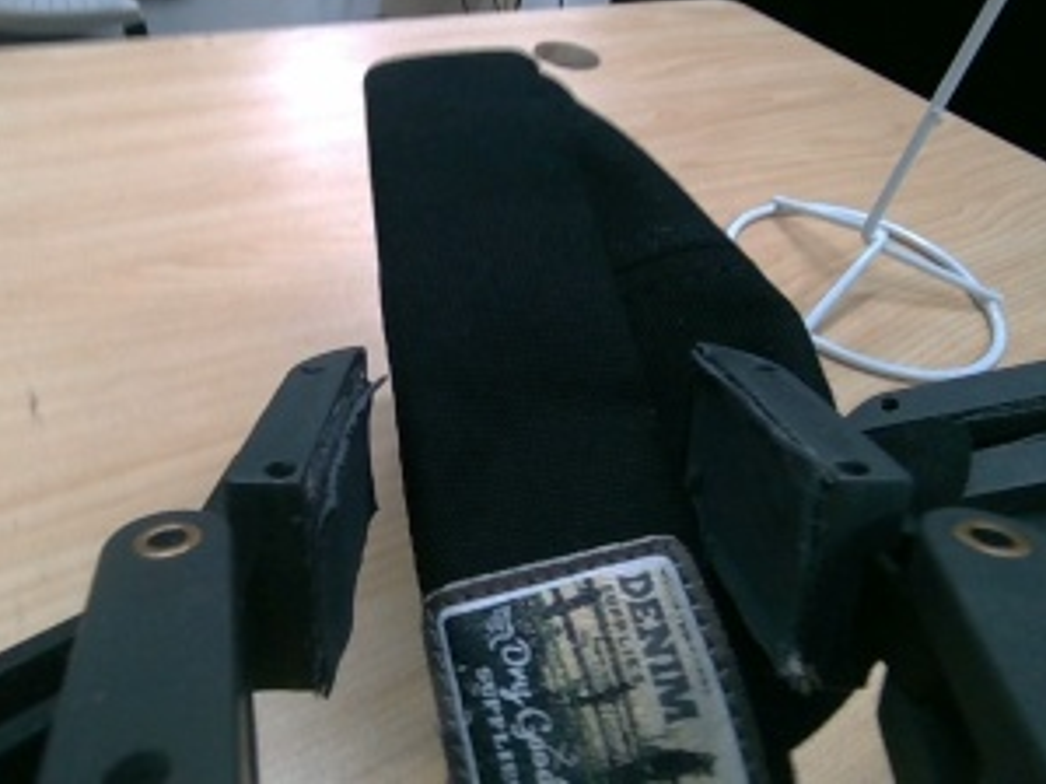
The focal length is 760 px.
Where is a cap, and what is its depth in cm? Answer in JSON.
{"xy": [533, 295], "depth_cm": 13.7}
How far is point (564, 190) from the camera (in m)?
0.151
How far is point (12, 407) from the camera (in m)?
0.258
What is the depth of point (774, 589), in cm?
7.9
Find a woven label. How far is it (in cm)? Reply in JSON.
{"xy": [592, 663], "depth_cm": 8.3}
